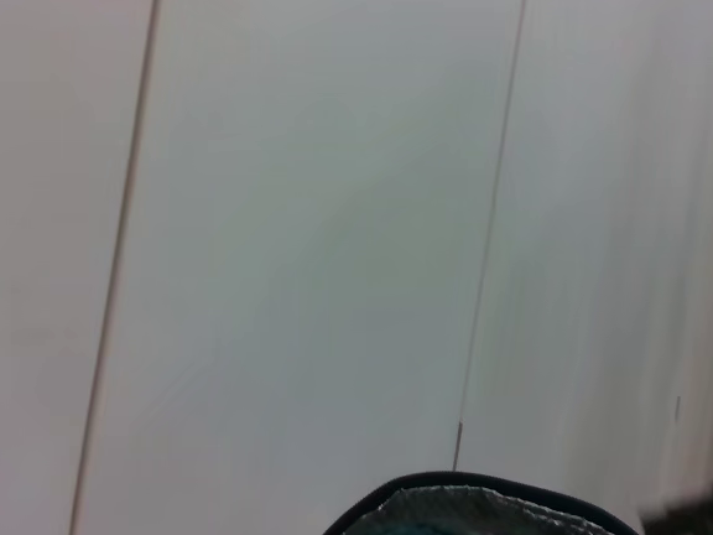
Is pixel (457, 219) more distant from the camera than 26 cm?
Yes
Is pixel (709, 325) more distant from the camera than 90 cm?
Yes
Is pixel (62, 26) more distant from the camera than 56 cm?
No
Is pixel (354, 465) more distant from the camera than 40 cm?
Yes
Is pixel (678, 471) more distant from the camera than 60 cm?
Yes
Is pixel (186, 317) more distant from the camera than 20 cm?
Yes
